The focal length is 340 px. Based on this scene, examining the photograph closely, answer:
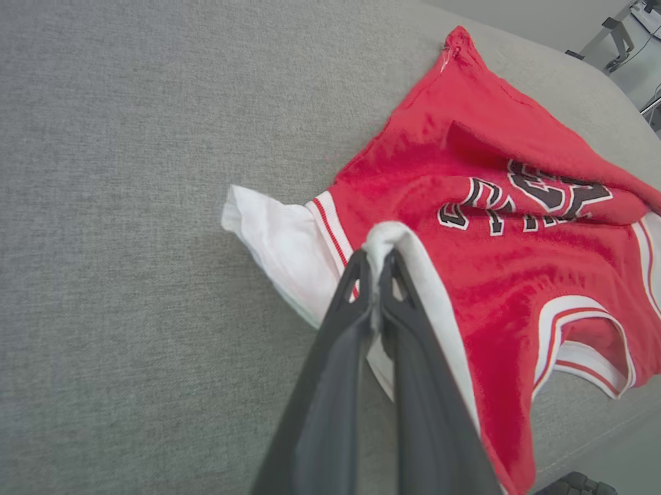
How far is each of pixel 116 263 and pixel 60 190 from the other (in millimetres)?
43

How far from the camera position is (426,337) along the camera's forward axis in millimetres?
69

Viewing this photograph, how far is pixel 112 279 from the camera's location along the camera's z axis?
150mm

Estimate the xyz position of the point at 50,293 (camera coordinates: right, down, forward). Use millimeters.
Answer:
(-111, 19, 142)

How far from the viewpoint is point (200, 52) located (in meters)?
0.213

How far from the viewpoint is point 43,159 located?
159 millimetres

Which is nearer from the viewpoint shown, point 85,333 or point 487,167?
point 85,333

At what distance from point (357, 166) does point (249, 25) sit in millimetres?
139

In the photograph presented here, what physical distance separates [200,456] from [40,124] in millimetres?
168

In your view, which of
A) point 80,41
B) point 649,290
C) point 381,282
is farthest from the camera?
point 649,290

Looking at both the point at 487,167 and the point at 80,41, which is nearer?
the point at 80,41

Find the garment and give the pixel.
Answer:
(508,276)

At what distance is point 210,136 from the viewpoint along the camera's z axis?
0.190 m

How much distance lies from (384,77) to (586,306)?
0.229 meters

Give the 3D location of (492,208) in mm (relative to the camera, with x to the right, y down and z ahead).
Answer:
(112, -27, 221)

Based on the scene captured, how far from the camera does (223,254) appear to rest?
0.551 ft

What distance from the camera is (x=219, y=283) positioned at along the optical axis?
0.163m

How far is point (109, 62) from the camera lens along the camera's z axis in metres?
0.190
